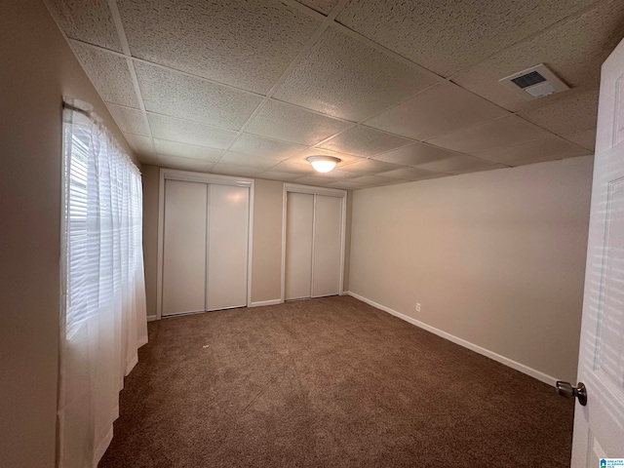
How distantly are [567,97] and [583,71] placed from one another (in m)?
0.25

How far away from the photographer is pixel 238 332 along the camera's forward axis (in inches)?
129

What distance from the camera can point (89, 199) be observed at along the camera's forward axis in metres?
1.36

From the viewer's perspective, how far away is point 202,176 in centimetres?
378

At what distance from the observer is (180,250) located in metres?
3.78

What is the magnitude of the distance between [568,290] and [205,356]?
380cm

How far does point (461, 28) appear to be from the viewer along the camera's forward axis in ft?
2.93

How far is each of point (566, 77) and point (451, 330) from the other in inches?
119

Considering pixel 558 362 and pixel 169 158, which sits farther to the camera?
pixel 169 158

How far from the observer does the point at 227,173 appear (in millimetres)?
3793

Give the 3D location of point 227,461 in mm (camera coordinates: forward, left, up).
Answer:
(1493, 530, -1430)

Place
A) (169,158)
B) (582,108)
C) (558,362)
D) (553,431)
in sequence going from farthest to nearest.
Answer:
(169,158) > (558,362) > (553,431) > (582,108)

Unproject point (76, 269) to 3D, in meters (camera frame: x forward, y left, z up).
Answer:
(1.27, 1.26, -0.19)

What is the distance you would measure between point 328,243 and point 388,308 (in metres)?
1.72

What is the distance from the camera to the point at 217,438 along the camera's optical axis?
1.65 m

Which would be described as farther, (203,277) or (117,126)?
(203,277)

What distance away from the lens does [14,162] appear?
767 mm

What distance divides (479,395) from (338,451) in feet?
4.83

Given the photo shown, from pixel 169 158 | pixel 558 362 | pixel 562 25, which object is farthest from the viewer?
pixel 169 158

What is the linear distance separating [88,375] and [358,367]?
7.31ft

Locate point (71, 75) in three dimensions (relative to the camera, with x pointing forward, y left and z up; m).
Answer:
(1.15, 1.16, 0.77)

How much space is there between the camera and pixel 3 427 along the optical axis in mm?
728

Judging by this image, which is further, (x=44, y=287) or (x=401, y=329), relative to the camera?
(x=401, y=329)
